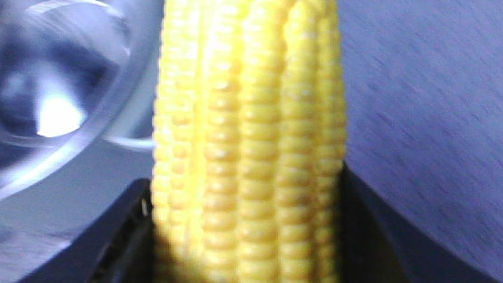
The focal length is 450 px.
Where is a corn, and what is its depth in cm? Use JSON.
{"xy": [250, 122], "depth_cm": 9.1}
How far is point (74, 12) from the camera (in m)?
0.345
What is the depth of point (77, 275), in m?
0.071
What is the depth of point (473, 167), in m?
0.322
